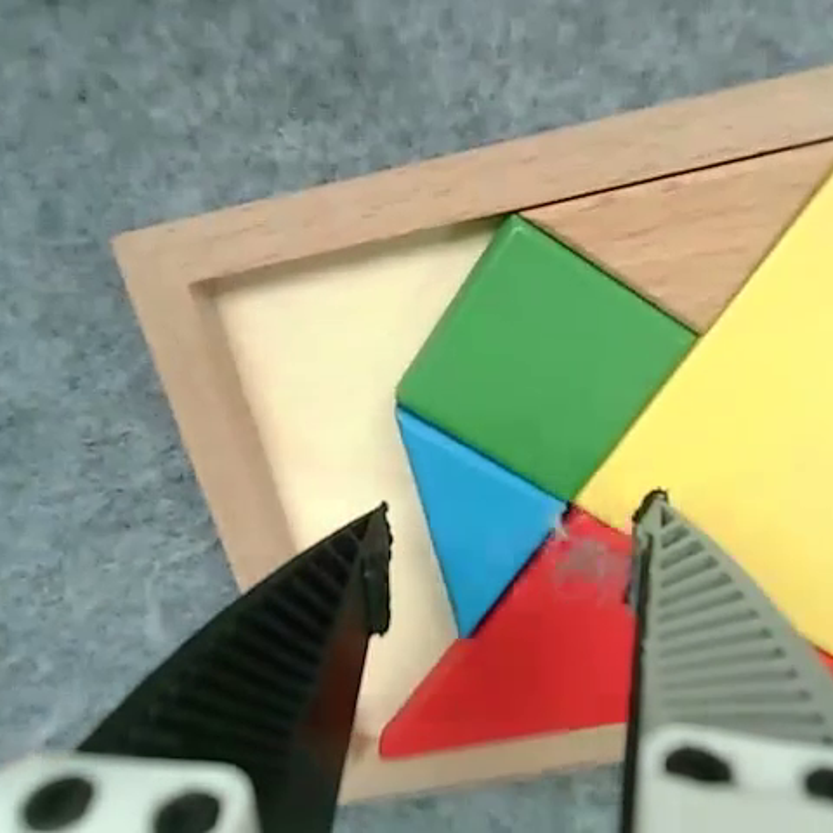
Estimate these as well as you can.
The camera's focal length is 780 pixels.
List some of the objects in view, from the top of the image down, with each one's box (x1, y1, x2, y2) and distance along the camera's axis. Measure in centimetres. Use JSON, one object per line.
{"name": "green square block", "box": [397, 217, 694, 500], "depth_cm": 12.4}
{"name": "light blue triangle block", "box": [397, 408, 566, 637], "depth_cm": 13.5}
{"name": "red triangle block", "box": [380, 508, 635, 757], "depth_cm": 14.6}

